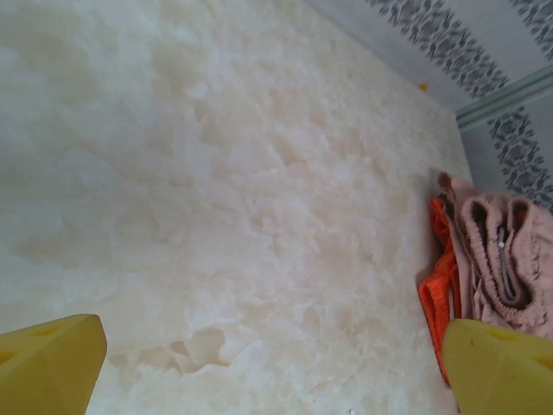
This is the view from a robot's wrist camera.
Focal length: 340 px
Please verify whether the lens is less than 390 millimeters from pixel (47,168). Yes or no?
yes
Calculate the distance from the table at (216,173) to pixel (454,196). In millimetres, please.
~335 millimeters
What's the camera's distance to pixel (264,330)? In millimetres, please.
Depth: 261 millimeters.
